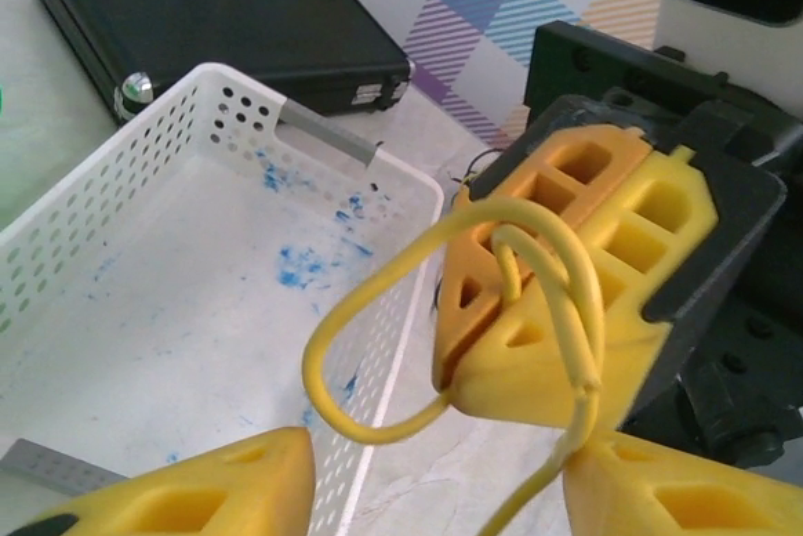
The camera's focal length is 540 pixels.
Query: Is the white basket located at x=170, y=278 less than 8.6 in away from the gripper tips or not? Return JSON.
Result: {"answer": false}
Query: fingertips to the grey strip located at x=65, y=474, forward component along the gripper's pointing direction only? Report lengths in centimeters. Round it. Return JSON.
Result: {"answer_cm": 9}
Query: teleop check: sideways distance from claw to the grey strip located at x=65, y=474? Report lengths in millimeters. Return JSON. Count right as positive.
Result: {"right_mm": -151}
